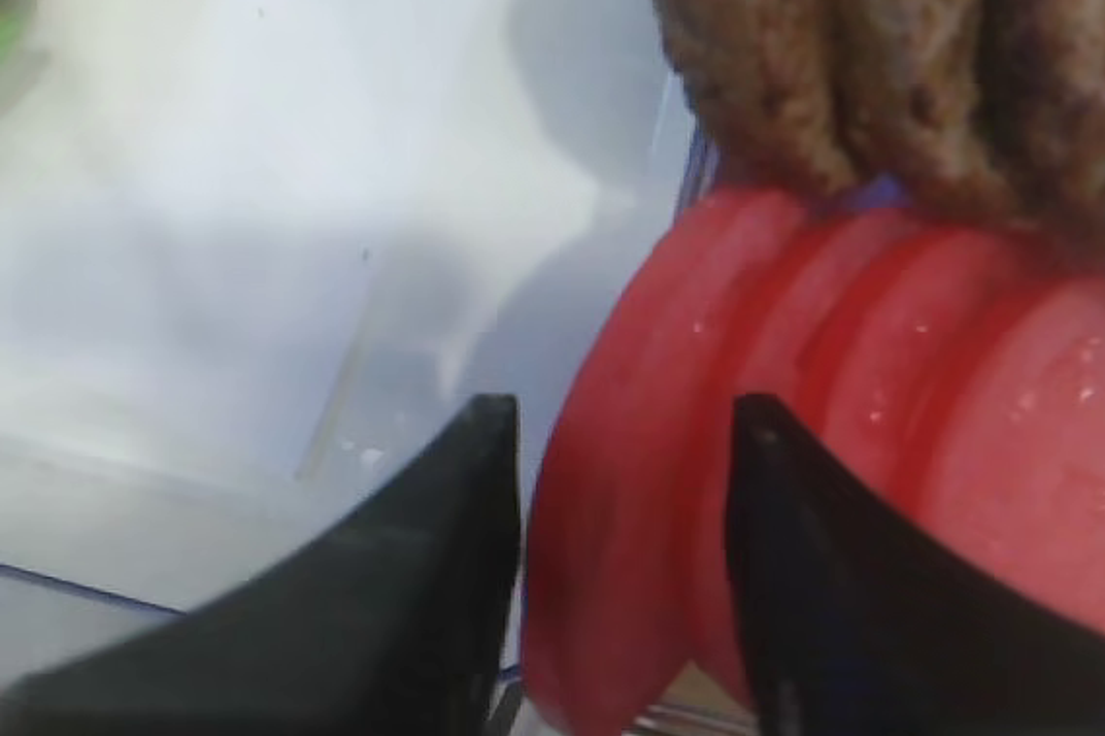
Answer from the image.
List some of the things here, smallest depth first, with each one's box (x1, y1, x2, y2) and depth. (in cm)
red tomato slice: [680, 210, 919, 705]; 13.2 cm
red tomato slice: [796, 227, 1041, 495]; 13.8 cm

